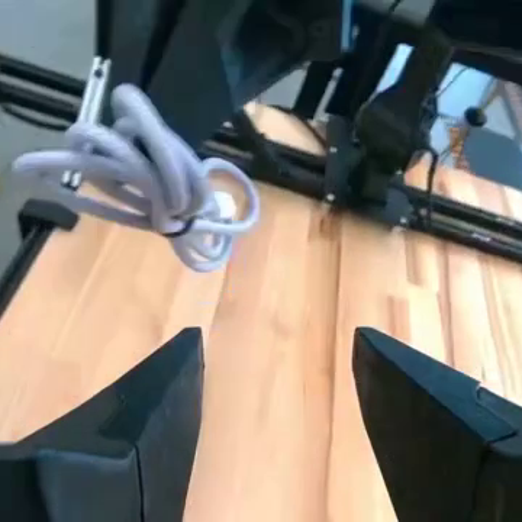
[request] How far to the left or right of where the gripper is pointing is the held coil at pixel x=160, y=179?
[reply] 28 mm left
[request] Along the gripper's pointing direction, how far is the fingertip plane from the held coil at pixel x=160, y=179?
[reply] 6 mm
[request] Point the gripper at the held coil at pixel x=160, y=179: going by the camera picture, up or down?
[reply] Up
